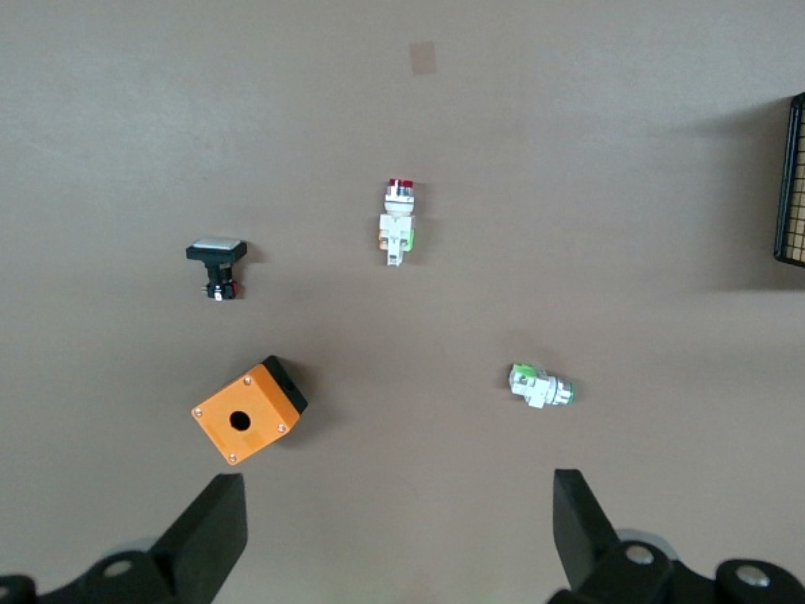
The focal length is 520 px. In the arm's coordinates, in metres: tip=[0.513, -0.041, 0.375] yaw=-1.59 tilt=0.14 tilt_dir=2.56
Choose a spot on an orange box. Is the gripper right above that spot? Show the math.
Orange box: at (259, 407)
Where the gripper would land: (453, 269)
Offset right in the picture ≈ -0.191 m
Offset up in the picture ≈ -0.126 m
Picture right, in the arm's axes = (cos(yaw), sin(yaw)) = (cos(-1.59), sin(-1.59)) = (-0.019, -1.000)
Picture up, in the arm's axes = (-sin(yaw), cos(yaw)) = (1.000, -0.019)
Move = offset right × picture right + offset up × picture up = -0.191 × (-0.019, -1.000) + (-0.126) × (1.000, -0.019) = (-0.122, 0.193) m
New position = tip + move = (0.513, -0.041) + (-0.122, 0.193) = (0.391, 0.152) m
Distance to move = √((-0.122)² + 0.193²) = 0.228 m
Lined up (within 0.02 m)? 0.228 ≥ 0.02, so no
